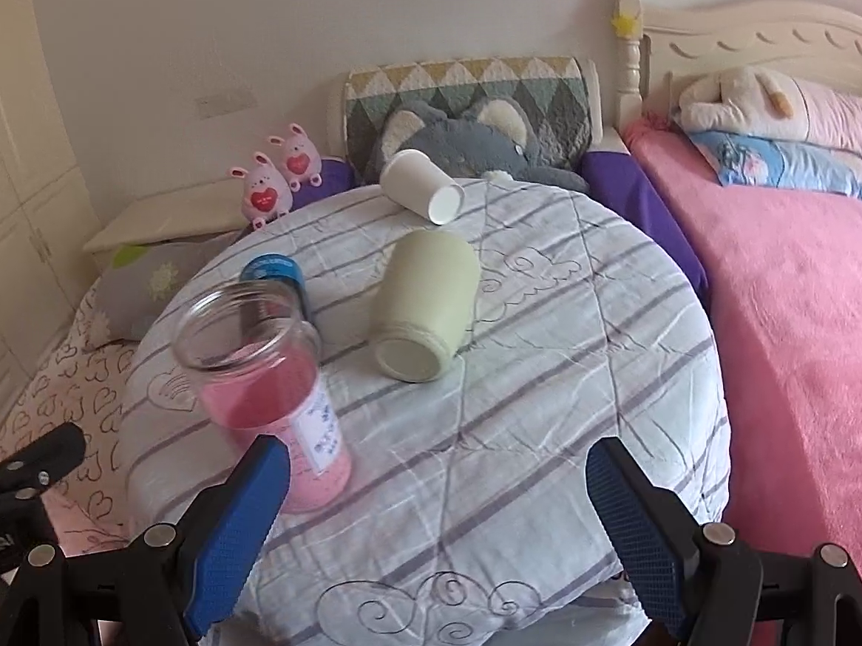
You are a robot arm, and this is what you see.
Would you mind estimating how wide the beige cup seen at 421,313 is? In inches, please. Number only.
3
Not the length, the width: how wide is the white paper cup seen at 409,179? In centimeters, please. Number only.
6
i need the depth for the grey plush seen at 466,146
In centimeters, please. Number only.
101
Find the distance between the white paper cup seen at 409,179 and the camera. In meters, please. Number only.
0.52
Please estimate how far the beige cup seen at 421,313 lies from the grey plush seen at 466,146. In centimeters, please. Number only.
82
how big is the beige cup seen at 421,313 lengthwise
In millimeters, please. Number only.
120
